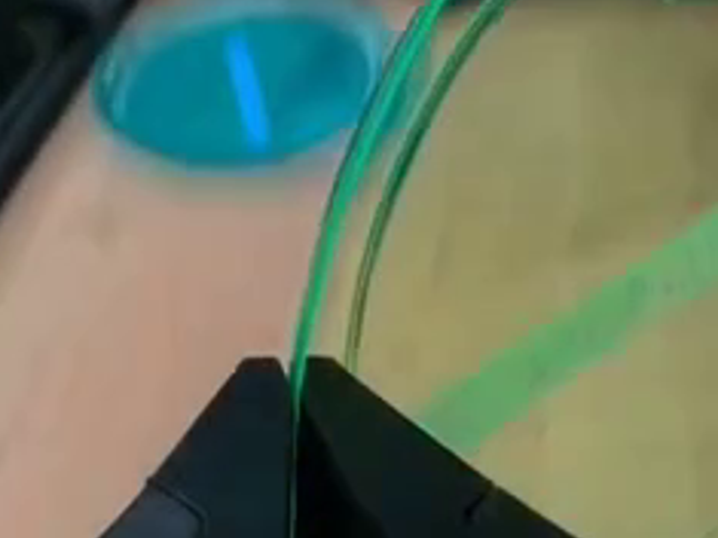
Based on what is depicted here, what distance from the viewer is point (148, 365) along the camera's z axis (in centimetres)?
38.3

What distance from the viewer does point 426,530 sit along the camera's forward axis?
0.230 ft

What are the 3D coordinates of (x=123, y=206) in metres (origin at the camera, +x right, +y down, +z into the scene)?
(-0.110, -0.029, 0.449)

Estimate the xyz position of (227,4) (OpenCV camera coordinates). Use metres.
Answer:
(-0.076, -0.150, 0.556)

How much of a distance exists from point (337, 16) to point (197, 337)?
0.223 metres

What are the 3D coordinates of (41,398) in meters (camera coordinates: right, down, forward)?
(-0.124, 0.051, 0.373)

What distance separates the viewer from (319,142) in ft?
1.548

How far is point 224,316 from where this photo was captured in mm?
399

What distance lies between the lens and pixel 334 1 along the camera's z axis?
1.799ft

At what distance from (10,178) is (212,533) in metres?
0.432

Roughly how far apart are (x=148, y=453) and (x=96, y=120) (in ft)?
0.690

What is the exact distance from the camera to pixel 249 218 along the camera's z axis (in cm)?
44.0

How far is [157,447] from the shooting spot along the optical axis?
13.99 inches

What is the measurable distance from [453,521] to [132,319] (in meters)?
0.343

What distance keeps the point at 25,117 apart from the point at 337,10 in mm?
178

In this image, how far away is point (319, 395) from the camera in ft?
0.314

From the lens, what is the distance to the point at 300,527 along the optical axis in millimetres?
91
